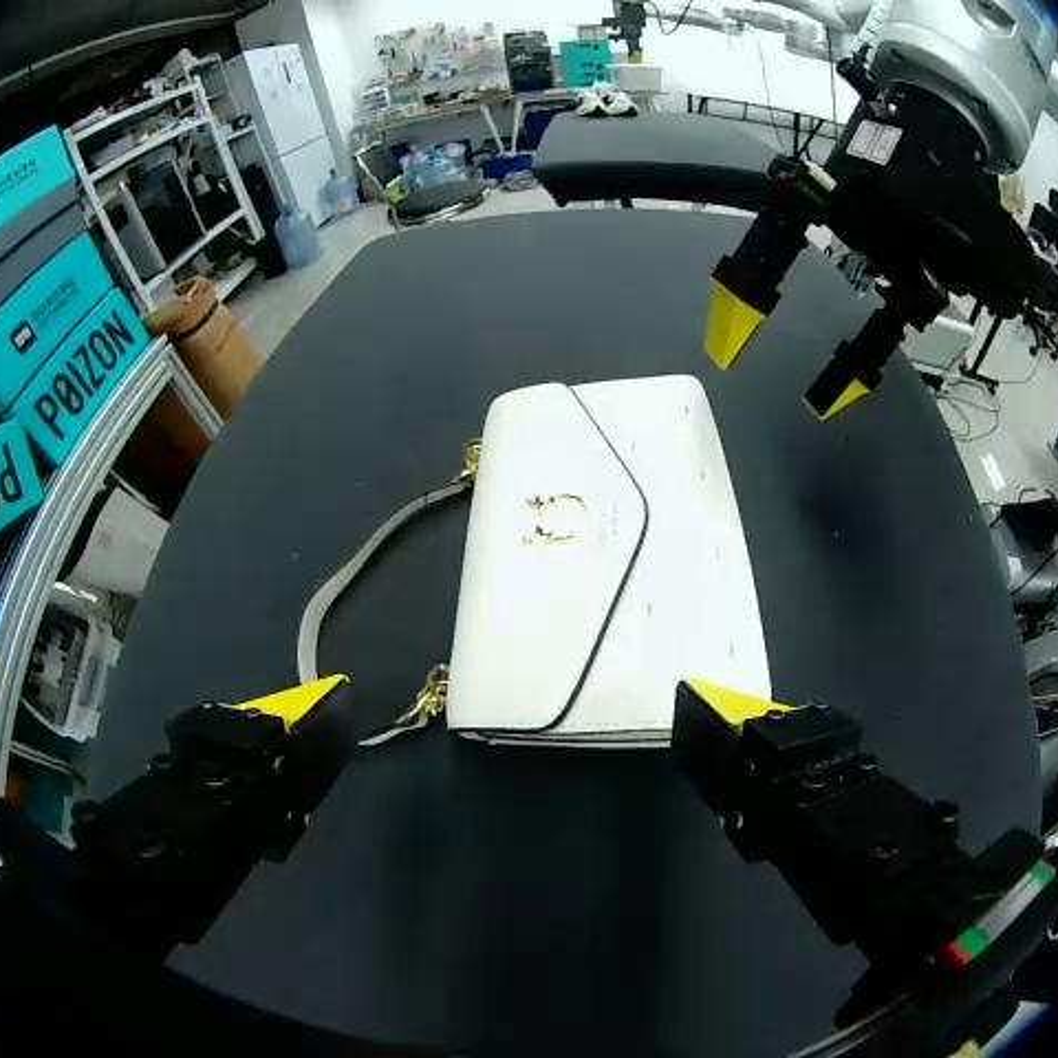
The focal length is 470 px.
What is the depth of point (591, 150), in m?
0.873
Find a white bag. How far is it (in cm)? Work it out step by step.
Position in the image: (602, 554)
Edges: (463, 562), (748, 562)
Apparent span = 748 - 463 = 285 px
Physical span: about 13.5 cm
Distance from the camera = focal length * physical span / apparent span = 470 * 13.5 / 285 = 22.3 cm
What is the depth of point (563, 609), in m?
0.197
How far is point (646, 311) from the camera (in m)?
0.400
